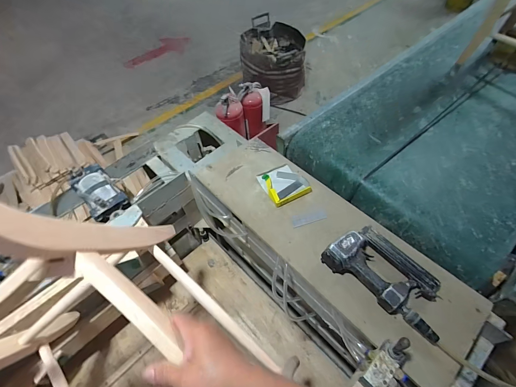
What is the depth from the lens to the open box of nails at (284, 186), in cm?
86.7
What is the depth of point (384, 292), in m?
0.633
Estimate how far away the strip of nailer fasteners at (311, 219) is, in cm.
80.3
